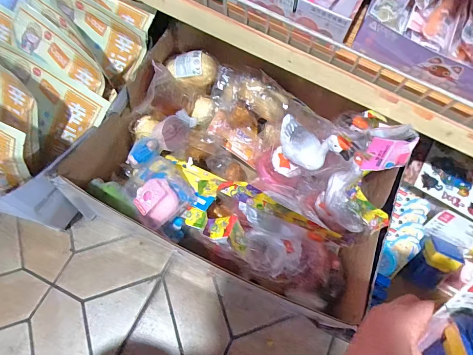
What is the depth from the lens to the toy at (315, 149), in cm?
50.8
